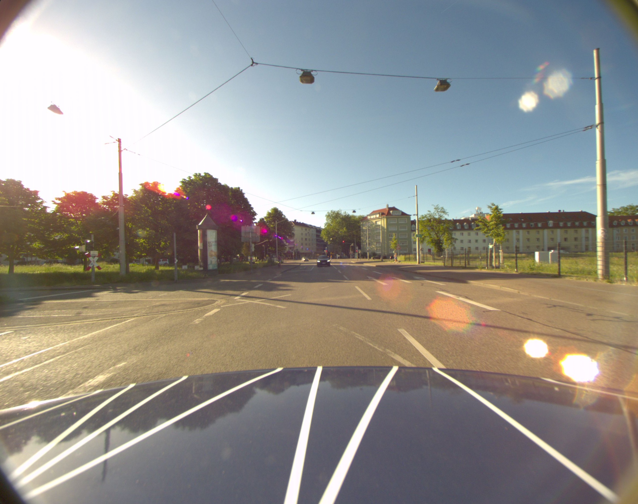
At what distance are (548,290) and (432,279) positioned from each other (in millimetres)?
6100

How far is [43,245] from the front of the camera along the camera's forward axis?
28036mm

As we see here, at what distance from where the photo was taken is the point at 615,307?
21.6 ft

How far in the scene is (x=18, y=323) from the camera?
6.42 meters

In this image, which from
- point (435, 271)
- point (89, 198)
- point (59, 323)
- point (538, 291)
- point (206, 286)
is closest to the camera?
point (59, 323)

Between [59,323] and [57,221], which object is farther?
[57,221]

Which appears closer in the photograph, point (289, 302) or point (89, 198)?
point (289, 302)

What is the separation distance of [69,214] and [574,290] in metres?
39.3

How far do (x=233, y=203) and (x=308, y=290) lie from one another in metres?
25.0

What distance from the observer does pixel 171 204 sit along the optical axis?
31266 millimetres

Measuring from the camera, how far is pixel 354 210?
3342 centimetres

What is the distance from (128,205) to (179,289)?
14.6 m

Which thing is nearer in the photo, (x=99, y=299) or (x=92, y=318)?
(x=92, y=318)

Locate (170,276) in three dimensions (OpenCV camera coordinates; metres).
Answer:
(-11.12, 1.67, 16.63)

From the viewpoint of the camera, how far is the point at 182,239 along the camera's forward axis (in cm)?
2961

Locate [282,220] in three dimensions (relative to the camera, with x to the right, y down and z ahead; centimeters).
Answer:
(-1028, -911, 6079)

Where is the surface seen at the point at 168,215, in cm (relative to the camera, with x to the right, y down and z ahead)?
(-2118, -537, 3125)

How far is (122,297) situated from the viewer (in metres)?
10.6

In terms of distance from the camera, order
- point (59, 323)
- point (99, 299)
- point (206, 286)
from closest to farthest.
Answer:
point (59, 323), point (99, 299), point (206, 286)

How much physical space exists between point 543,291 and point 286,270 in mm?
21604

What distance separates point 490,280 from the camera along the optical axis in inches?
483

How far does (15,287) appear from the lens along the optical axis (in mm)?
15992

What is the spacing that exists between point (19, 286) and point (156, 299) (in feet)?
52.3
